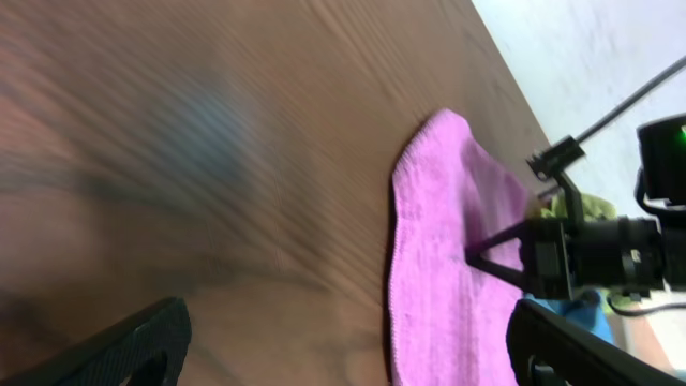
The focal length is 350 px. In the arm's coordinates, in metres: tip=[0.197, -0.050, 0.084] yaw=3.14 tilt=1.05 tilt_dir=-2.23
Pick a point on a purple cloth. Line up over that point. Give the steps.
Purple cloth: at (461, 197)
Spot straight below the gripper: (187, 309)
Error right in the picture ≈ 0.282 m
Error up in the picture ≈ 0.115 m
Picture right, in the arm's axes = (cos(yaw), sin(yaw)) = (cos(3.14), sin(3.14)) = (-1.000, 0.002)
Picture up, in the arm's axes = (-sin(yaw), cos(yaw)) = (-0.002, -1.000)
Move = error right * picture right + error up * picture up = 0.282 * (-1.000, 0.002) + 0.115 * (-0.002, -1.000) = (-0.282, -0.114) m
Target = tip + move = (0.197, -0.050) + (-0.282, -0.114) = (-0.085, -0.164) m
Distance to move = sqrt((-0.282)^2 + (-0.114)^2) = 0.304 m
Already lined up (within 0.02 m)? 0.304 >= 0.02, so no
